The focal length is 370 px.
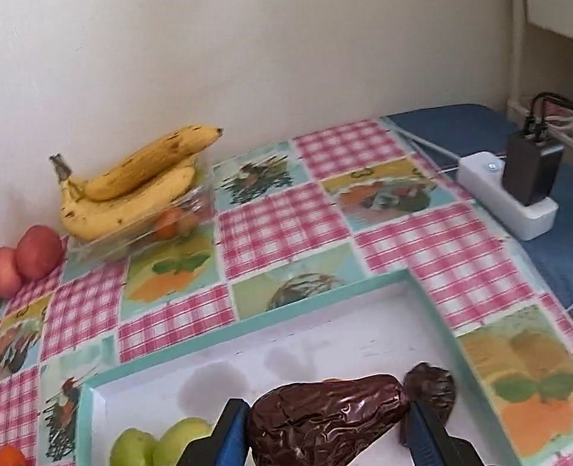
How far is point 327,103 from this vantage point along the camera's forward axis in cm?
51.0

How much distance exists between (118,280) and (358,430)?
0.364 m

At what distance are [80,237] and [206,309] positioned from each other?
0.605 feet

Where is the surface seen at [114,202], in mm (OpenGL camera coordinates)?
(-205, 45, -402)

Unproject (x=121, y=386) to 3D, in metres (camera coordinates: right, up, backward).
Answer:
(-0.148, -0.124, -0.271)

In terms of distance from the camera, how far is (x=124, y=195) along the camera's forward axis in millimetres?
409

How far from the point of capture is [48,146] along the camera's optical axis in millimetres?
445

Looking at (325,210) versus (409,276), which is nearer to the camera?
(409,276)

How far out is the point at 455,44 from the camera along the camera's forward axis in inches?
18.74

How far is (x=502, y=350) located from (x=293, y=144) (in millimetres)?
381

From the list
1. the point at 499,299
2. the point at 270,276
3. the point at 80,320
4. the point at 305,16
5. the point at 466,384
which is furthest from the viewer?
the point at 305,16

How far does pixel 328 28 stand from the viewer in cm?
44.4

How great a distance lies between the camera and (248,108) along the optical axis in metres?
0.493

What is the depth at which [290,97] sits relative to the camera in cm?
49.5

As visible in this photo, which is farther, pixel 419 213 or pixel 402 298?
pixel 419 213

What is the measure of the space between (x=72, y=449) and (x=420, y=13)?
0.672m

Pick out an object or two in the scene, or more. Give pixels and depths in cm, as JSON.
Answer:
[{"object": "date", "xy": [322, 431], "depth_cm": 9.2}]

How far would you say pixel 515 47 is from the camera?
1.476ft
